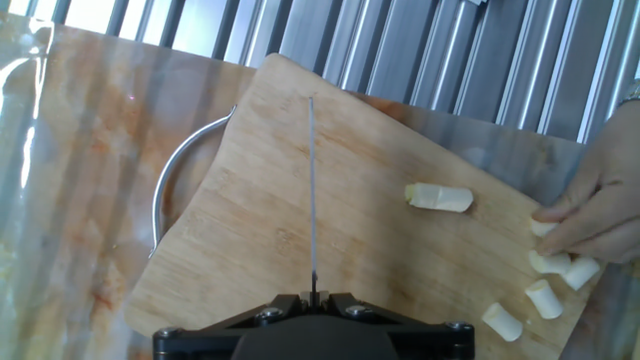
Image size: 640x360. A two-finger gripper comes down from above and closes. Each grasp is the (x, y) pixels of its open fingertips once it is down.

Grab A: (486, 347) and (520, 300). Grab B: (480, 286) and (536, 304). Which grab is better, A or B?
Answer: A

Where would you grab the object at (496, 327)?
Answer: [[485, 340], [515, 301]]

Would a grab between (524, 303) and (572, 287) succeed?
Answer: No

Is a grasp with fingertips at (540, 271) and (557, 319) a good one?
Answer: Yes

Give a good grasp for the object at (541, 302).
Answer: [[506, 282], [575, 314]]

